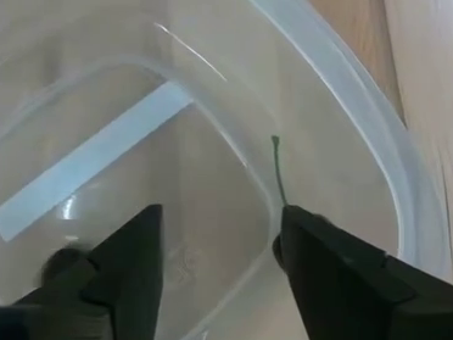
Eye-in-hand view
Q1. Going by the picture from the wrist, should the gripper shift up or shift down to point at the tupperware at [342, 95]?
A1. up

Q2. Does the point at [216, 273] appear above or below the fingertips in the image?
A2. below

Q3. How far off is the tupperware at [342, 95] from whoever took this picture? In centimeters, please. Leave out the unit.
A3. 17

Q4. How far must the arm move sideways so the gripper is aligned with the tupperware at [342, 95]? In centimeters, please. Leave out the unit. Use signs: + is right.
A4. 5

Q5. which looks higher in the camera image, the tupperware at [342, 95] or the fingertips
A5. the tupperware at [342, 95]

